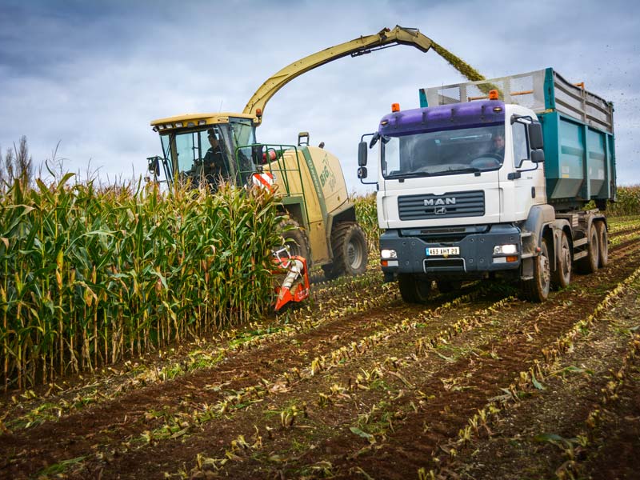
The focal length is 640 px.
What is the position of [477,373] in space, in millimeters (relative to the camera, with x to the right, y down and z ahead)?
(1363, 1155, 5501)

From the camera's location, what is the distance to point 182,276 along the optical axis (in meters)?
7.46

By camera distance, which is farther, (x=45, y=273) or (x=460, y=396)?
(x=45, y=273)

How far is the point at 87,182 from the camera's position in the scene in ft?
21.9

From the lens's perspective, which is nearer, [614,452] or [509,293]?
[614,452]

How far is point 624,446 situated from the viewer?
376 centimetres

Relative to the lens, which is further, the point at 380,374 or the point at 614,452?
the point at 380,374

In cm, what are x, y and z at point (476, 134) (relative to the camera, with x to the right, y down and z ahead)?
(208, -141, 845)

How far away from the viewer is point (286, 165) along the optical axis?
11.9 metres

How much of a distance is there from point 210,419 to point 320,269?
10092mm

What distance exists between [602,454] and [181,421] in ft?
9.16

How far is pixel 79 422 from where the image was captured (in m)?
4.81

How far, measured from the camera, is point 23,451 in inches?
167

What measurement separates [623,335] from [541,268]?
2.33 meters

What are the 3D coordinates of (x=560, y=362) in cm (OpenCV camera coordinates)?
(217, 110, 571)

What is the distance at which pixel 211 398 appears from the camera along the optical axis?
205 inches

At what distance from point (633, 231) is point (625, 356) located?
18.5 meters

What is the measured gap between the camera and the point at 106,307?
6.44 metres

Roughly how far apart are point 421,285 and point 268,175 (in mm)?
3320

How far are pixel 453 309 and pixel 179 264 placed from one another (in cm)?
385

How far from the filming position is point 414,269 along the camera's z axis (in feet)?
28.2

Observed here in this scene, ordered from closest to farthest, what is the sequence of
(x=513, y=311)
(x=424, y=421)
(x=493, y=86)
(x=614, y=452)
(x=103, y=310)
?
(x=614, y=452)
(x=424, y=421)
(x=103, y=310)
(x=513, y=311)
(x=493, y=86)

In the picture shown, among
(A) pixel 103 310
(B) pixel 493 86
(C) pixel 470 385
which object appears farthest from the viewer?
(B) pixel 493 86
